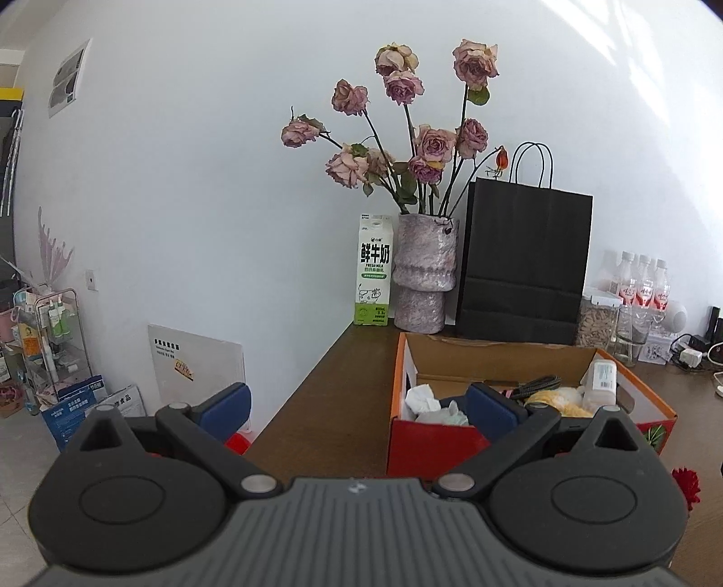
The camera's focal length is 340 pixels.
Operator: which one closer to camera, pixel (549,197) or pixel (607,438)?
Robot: Pixel (607,438)
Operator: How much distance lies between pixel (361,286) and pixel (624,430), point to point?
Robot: Around 25.5 in
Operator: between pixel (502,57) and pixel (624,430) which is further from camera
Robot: Pixel (502,57)
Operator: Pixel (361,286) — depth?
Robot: Around 28.0 in
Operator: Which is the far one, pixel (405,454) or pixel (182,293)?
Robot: Pixel (182,293)
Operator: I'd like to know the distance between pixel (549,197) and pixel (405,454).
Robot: Around 22.2 in
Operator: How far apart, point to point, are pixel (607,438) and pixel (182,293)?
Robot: Around 43.3 in
